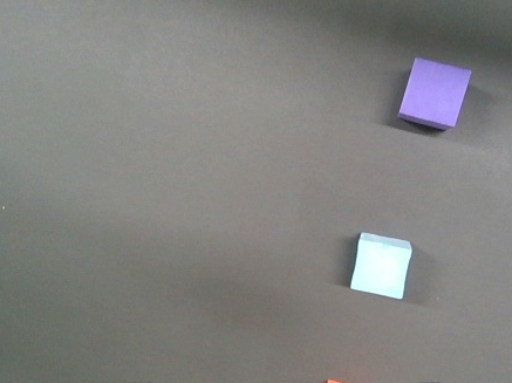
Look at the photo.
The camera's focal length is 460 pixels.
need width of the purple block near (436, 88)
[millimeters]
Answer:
roughly 62 millimetres
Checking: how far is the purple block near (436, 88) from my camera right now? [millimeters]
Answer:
roughly 492 millimetres
